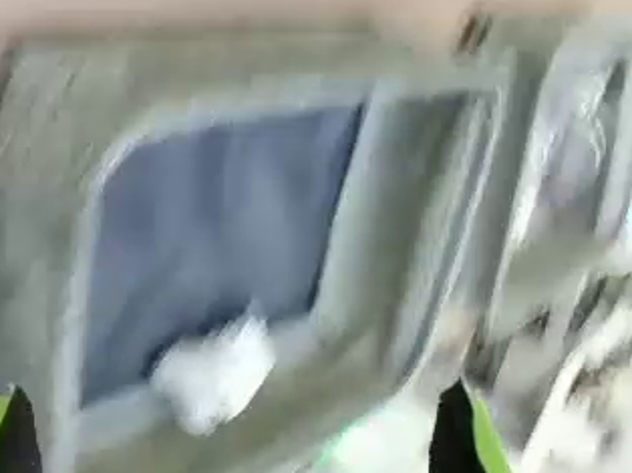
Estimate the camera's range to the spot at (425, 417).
83.9 cm
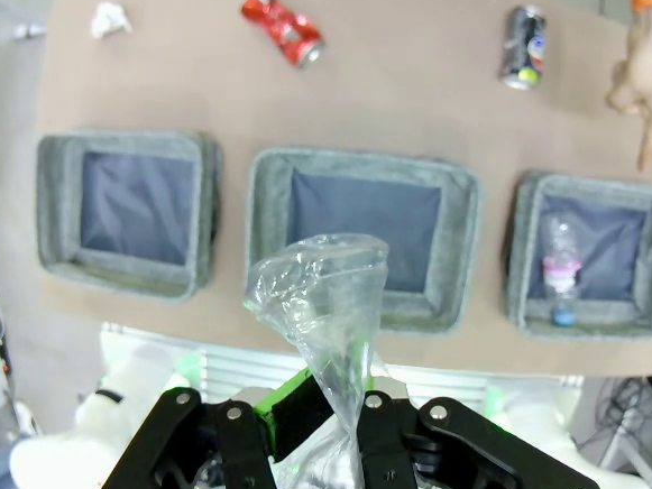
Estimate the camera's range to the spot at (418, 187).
54.9 cm
